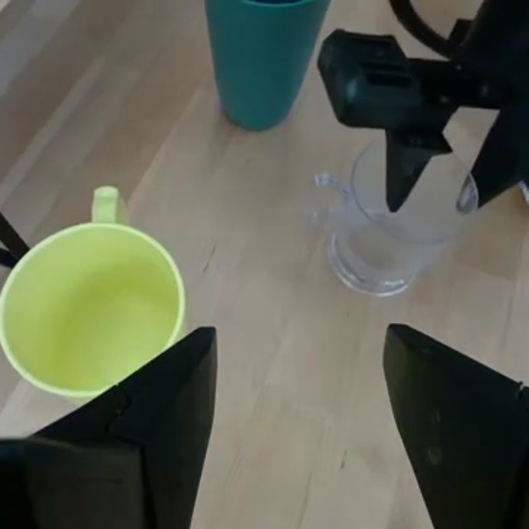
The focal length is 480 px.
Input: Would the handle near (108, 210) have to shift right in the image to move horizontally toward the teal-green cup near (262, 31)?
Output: yes
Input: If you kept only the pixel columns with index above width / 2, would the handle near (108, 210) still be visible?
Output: no
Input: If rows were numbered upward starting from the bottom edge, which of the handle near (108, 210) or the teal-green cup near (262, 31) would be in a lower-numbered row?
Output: the handle
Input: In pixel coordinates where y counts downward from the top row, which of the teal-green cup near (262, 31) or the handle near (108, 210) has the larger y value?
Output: the handle
